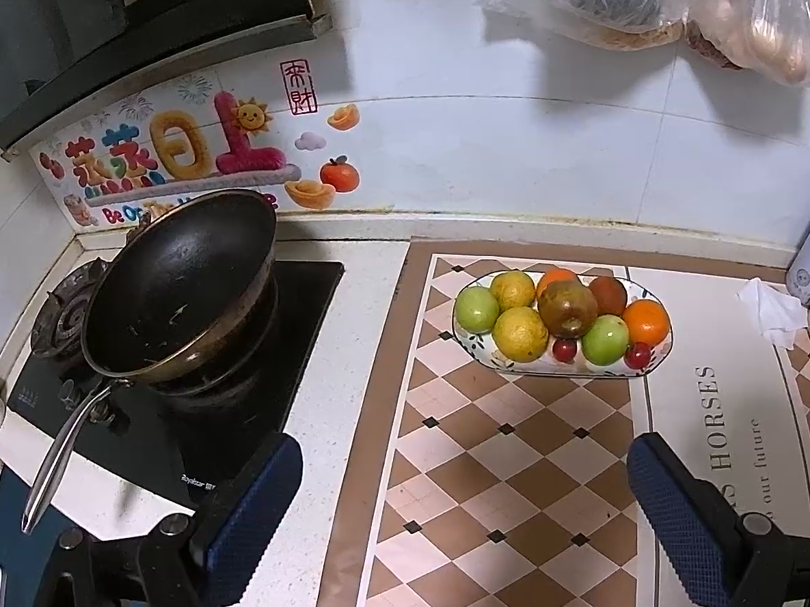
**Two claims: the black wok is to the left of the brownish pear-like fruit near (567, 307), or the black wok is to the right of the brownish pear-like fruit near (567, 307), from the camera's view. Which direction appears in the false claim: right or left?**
Right.

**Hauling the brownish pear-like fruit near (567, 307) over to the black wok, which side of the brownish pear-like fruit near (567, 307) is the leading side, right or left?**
Left.

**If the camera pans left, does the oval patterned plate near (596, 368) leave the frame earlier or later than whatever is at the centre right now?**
Earlier.

